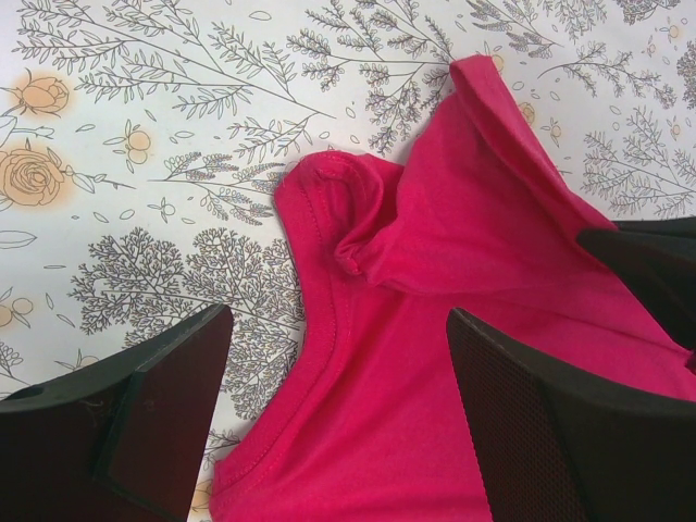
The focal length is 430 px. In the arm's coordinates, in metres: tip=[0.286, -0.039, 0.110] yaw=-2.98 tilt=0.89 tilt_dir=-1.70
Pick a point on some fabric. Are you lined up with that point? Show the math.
Fabric: pixel (470, 227)
Spot straight below the gripper: (280, 290)
Error right in the picture ≈ 0.111 m
Error up in the picture ≈ 0.037 m
Picture right, in the arm's axes = (cos(yaw), sin(yaw)) = (cos(-2.98), sin(-2.98)) = (-0.987, -0.161)
Picture up, in the arm's axes = (-sin(yaw), cos(yaw)) = (0.161, -0.987)
Move = error right · picture right + error up · picture up = 0.111 · (-0.987, -0.161) + 0.037 · (0.161, -0.987) = (-0.104, -0.054) m
New position = tip + move = (0.286, -0.039) + (-0.104, -0.054) = (0.182, -0.093) m
Length of the move = √((-0.104)² + (-0.054)²) = 0.117 m
Lined up (within 0.02 m)? 0.117 ≥ 0.02, so no
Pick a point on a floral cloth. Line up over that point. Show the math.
Floral cloth: pixel (158, 116)
Spot straight below the gripper: (280, 290)
Error right in the picture ≈ -0.063 m
Error up in the picture ≈ 0.089 m
Picture right, in the arm's axes = (cos(yaw), sin(yaw)) = (cos(-2.98), sin(-2.98)) = (-0.987, -0.161)
Picture up, in the arm's axes = (-sin(yaw), cos(yaw)) = (0.161, -0.987)
Move = error right · picture right + error up · picture up = -0.063 · (-0.987, -0.161) + 0.089 · (0.161, -0.987) = (0.077, -0.078) m
New position = tip + move = (0.286, -0.039) + (0.077, -0.078) = (0.363, -0.117) m
Length of the move = √(0.077² + (-0.078)²) = 0.110 m
Lined up before the move (within 0.02 m)? 0.110 ≥ 0.02, so no
